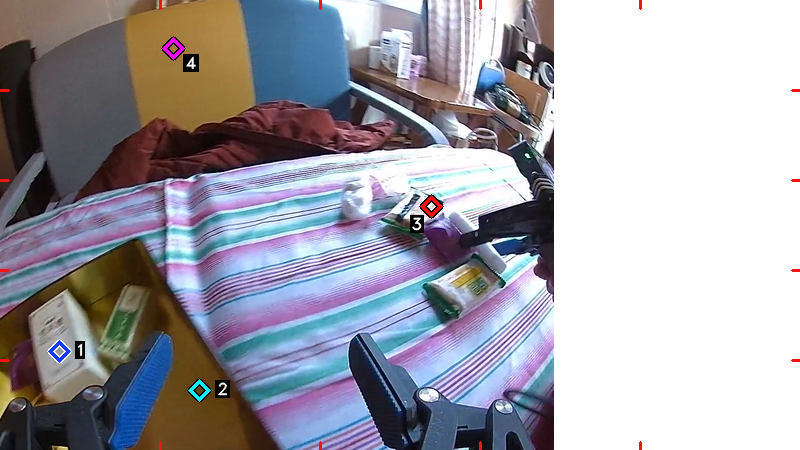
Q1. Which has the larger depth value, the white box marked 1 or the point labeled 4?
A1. the point labeled 4

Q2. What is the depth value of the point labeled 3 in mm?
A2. 372 mm

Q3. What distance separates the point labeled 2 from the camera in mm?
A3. 201 mm

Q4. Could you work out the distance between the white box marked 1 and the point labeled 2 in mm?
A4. 125 mm

